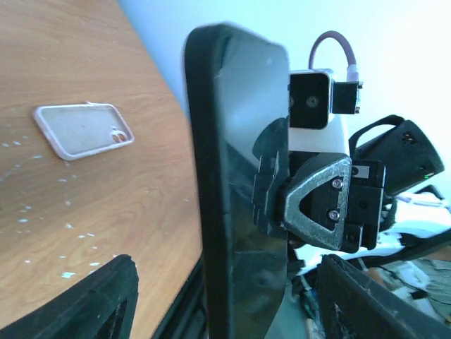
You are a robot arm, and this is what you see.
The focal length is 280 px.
Operator: Is the gap between the fingertips and the white phone case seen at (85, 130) smaller than 51 centimeters? (Y/N)
Robot: Y
